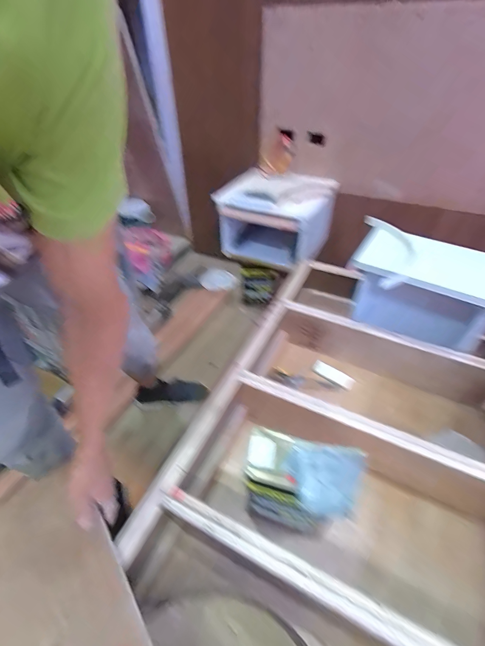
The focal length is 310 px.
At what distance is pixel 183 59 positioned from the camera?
4.494 ft

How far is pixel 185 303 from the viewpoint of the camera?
64.16 inches

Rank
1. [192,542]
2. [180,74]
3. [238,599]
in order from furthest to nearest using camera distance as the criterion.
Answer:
[180,74] → [192,542] → [238,599]

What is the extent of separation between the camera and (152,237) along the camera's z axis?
1575 mm

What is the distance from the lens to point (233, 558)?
2.025 feet

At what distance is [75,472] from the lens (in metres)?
0.47

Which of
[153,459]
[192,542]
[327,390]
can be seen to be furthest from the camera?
[153,459]

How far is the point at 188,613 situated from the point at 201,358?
85.4 cm

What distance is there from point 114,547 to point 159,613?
6.71 inches

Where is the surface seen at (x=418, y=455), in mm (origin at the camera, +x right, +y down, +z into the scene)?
(358, 270, 625)

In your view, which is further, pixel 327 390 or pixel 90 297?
pixel 327 390

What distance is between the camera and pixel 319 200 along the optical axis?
1.20 meters

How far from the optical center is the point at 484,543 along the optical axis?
62.1cm

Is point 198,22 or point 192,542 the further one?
point 198,22

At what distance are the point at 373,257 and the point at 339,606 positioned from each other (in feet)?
2.98

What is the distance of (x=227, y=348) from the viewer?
1.40 metres

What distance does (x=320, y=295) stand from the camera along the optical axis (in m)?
1.14

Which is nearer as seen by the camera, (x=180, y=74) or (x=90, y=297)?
(x=90, y=297)

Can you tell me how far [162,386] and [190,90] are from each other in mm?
1362

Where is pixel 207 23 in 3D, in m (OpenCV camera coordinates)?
(-0.142, -1.213, 1.244)

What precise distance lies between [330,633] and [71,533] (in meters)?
0.47

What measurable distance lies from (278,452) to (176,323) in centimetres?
106.9

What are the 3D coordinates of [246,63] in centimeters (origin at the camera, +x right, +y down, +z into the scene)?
(1.8, -104.3, 123.4)
